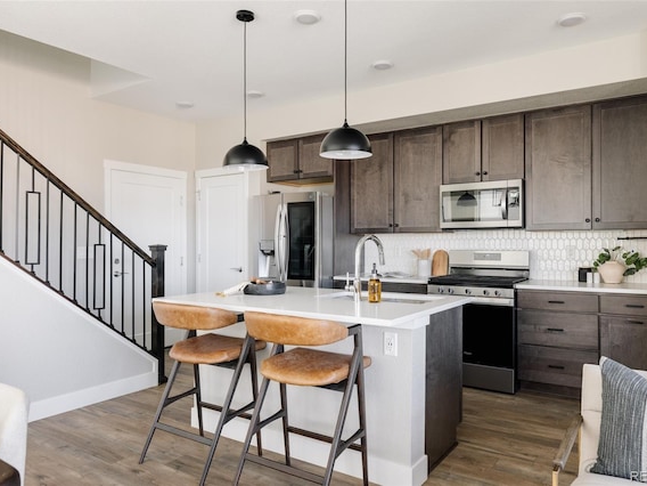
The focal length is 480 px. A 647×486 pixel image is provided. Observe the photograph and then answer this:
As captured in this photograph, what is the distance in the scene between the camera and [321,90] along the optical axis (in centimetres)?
476

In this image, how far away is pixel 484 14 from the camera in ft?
10.4

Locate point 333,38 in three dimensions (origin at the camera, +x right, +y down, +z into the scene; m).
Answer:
(0.07, -1.51, 3.55)

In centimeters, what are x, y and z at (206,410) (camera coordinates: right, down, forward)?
(-78, 112, 324)

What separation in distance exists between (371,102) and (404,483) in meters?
3.44

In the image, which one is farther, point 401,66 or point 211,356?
point 401,66

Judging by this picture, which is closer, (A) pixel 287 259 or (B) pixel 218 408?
(B) pixel 218 408

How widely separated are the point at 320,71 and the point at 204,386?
9.09ft

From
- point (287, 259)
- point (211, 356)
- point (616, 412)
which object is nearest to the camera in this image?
point (616, 412)

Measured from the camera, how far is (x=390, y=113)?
15.0 feet

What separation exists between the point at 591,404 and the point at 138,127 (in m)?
5.38

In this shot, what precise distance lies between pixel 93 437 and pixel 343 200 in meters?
3.16

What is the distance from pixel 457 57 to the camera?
3889mm

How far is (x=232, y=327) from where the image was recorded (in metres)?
3.18

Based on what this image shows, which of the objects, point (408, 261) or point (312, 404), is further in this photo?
point (408, 261)

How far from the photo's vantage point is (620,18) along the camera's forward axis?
319 cm

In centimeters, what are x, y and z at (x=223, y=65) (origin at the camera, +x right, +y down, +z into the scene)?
(-85, -152, 415)

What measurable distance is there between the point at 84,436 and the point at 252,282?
57.7 inches

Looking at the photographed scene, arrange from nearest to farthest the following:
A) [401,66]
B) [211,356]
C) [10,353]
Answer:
[211,356]
[10,353]
[401,66]

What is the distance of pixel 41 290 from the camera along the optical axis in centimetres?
351

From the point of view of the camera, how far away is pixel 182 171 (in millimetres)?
6153

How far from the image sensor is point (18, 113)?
468 centimetres

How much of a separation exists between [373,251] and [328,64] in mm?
2167
